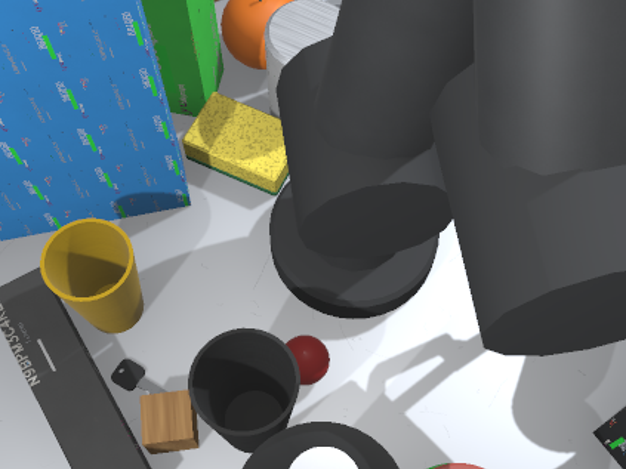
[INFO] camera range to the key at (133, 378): 65.8 cm.
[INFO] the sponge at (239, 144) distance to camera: 72.4 cm.
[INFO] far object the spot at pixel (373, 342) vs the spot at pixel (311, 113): The spot at pixel (373, 342).
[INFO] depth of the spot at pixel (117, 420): 60.9 cm.
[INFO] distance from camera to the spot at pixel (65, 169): 64.0 cm.
